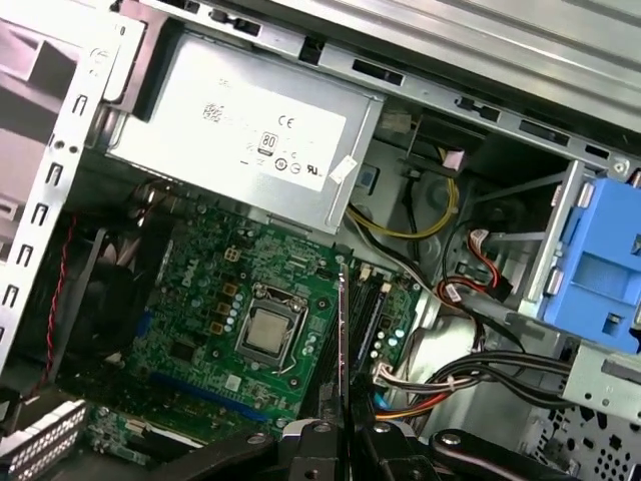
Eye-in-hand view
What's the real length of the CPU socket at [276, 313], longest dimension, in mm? About 66 millimeters.
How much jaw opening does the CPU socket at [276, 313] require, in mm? Something like 47 millimeters.
